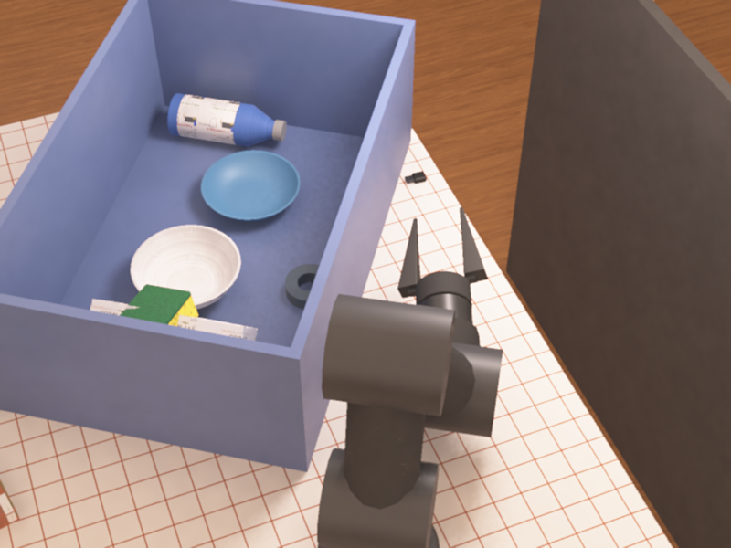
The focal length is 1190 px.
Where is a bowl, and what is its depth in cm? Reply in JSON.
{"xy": [250, 185], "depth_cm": 172.9}
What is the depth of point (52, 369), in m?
1.38
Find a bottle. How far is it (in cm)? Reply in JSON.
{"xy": [221, 121], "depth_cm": 174.9}
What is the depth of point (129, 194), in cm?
172.2
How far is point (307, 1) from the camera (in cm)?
324.8
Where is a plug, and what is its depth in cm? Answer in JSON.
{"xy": [416, 177], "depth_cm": 173.5}
